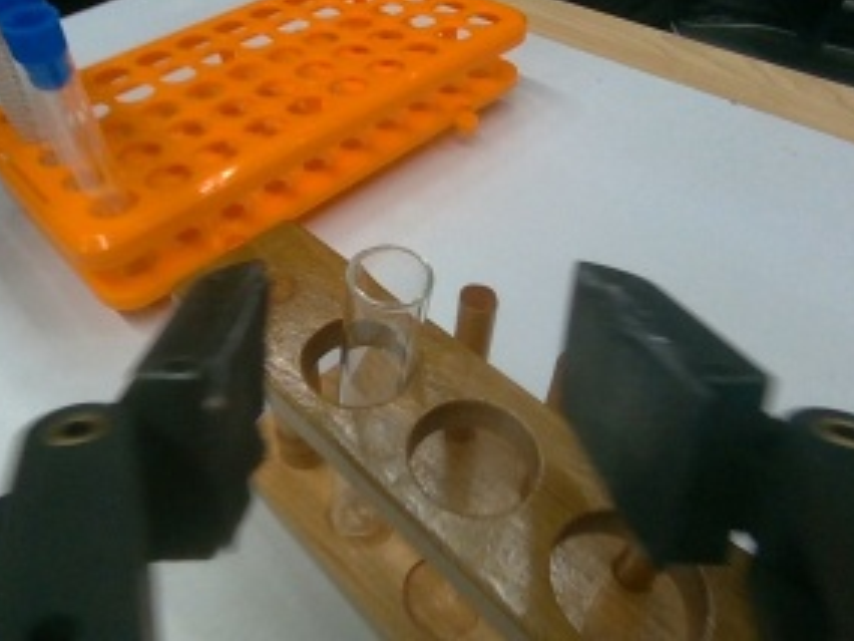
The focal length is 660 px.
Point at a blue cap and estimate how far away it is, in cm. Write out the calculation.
Location: (31, 28)
Edge pixels: (17, 56), (65, 37)
Apparent size = √((65 − 17)² + (56 − 37)²) = 52 px
True size ≈ 1.4 cm
Distance = focal length × true size ÷ apparent size = 660 × 1.4 ÷ 52 = 17.8 cm
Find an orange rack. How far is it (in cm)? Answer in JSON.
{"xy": [260, 106], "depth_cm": 27.4}
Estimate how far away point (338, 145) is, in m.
0.291
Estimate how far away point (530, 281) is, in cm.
26.0
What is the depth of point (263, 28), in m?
0.329
